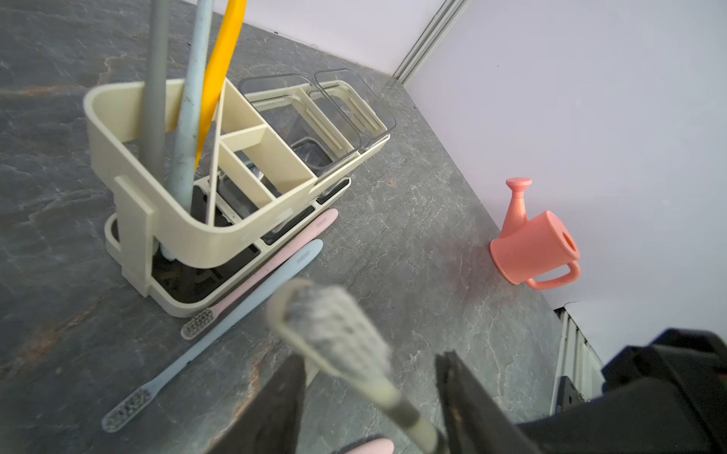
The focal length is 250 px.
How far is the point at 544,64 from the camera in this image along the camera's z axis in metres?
0.560

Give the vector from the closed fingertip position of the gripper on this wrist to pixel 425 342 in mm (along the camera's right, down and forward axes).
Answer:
(69, 79, 203)

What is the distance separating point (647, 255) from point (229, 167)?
76.1 cm

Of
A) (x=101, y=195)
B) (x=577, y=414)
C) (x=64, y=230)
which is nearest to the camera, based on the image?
(x=577, y=414)

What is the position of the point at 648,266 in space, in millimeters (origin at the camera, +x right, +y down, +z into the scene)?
(581, 83, 525)

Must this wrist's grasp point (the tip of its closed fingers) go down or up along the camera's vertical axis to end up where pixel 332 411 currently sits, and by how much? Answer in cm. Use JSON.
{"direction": "down", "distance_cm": 8.9}

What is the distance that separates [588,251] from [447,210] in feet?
1.186

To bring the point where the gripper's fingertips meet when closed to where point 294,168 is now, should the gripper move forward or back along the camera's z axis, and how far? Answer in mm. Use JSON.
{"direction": "forward", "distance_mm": 62}

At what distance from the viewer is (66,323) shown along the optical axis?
5.67 inches

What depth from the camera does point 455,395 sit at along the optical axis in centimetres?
8.2

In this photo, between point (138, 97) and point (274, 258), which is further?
point (274, 258)

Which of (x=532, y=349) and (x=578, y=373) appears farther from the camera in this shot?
(x=578, y=373)

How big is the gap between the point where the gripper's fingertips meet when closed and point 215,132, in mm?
127

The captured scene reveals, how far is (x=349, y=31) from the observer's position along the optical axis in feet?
1.814

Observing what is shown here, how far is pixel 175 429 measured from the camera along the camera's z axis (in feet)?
0.489

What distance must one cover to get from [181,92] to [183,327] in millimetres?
136

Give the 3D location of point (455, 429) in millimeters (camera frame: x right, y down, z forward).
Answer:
(28, 60, 80)

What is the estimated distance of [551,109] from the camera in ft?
1.859

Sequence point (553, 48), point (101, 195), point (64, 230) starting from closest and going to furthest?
point (64, 230) → point (101, 195) → point (553, 48)

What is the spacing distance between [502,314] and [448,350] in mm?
176

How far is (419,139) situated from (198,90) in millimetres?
521

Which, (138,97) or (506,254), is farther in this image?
(506,254)

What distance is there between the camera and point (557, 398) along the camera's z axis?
16.12 inches

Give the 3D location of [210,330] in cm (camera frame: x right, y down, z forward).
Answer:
(-11.1, 7.1, 18.2)

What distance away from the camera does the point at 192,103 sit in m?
0.134

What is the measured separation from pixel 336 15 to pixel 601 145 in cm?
59.9

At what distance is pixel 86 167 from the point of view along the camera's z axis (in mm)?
185
